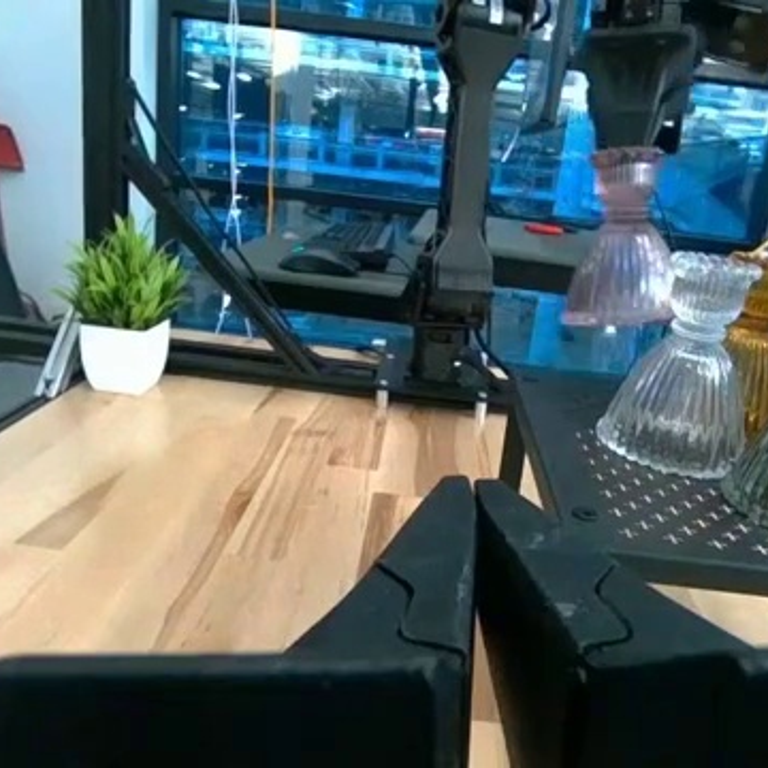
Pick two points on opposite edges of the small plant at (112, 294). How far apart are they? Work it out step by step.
Physical size ~ 9.9 cm
Opposite edges: (88, 323), (155, 246)
Size in the image = sqrt((155 - 88)**2 + (323 - 246)**2) = 102 px
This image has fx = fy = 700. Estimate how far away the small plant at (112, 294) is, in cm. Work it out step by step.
Depth = focal length * physical size / size in the image = 700 * 9.9 / 102 = 67.9 cm
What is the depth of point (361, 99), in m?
2.879
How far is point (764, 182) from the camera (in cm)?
290.1
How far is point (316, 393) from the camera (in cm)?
75.2
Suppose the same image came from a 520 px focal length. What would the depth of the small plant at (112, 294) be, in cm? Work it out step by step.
Depth = focal length * physical size / size in the image = 520 * 9.9 / 102 = 50.5 cm
